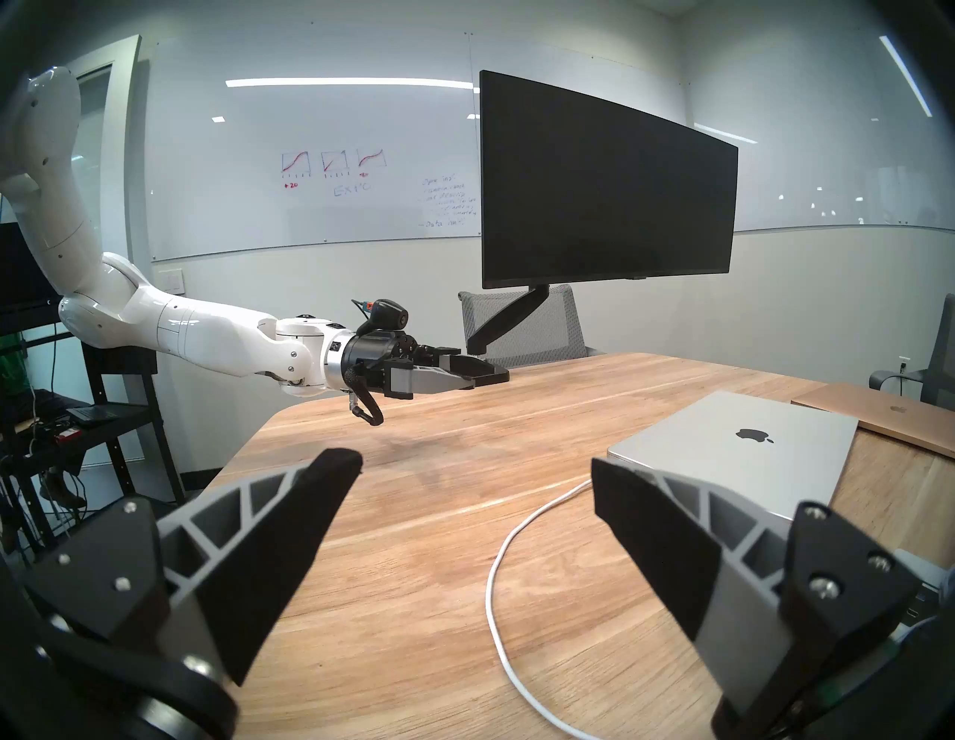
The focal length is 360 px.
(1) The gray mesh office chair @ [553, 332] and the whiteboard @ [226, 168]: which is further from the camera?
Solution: The whiteboard.
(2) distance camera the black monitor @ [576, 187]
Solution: 66.2 cm.
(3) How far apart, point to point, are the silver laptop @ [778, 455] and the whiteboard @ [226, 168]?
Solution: 225.8 cm.
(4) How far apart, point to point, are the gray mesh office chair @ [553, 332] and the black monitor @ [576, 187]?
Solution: 72.7 cm.
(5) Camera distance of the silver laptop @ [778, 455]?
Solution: 34.7 cm.
